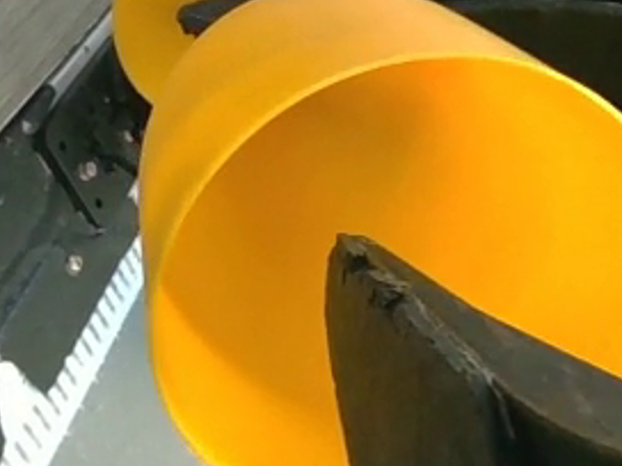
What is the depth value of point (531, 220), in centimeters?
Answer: 18.8 cm.
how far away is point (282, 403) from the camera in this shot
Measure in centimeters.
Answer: 17.8 cm.
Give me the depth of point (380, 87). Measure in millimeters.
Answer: 196 mm.
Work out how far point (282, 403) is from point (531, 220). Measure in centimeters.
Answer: 5.5 cm.
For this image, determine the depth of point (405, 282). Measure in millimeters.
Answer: 119 mm.
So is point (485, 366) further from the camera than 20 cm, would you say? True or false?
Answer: False.
